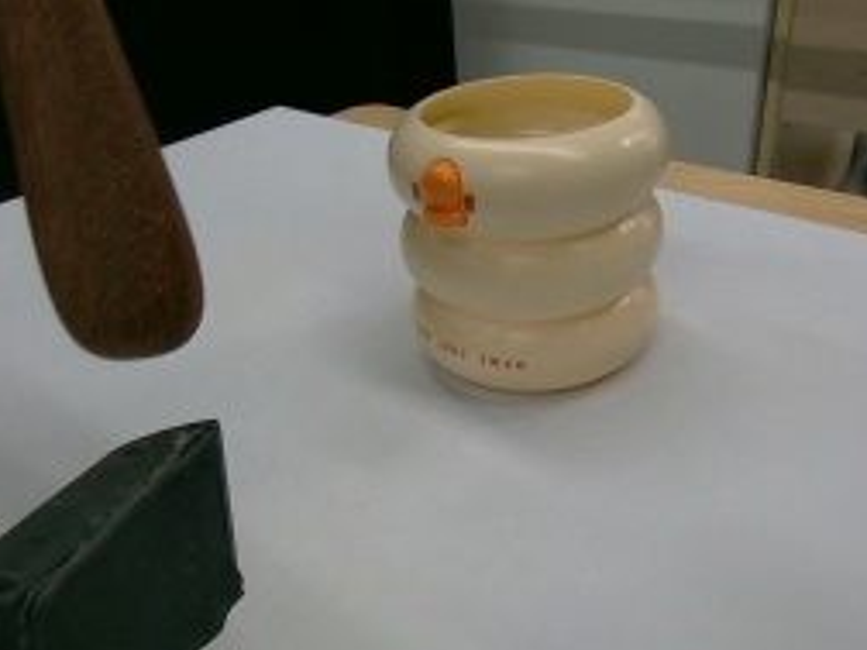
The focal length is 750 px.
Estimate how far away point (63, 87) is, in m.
0.139
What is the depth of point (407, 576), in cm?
22.9
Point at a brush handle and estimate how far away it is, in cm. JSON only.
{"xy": [108, 221], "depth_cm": 14.5}
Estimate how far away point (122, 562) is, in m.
0.068
